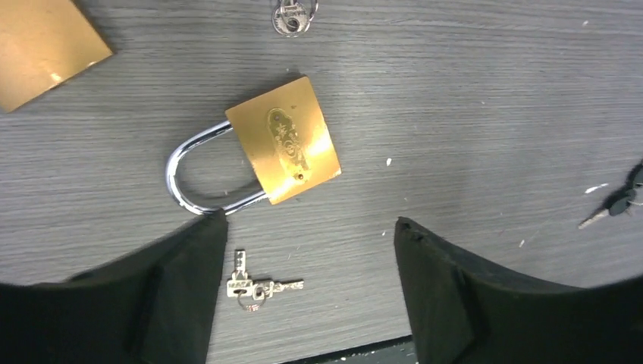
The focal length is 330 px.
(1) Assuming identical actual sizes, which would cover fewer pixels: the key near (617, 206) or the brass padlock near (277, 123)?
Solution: the key
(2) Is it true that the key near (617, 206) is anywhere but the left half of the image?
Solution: yes
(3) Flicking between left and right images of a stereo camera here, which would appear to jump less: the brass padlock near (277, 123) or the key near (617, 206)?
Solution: the key
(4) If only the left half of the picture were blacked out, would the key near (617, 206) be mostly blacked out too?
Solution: no
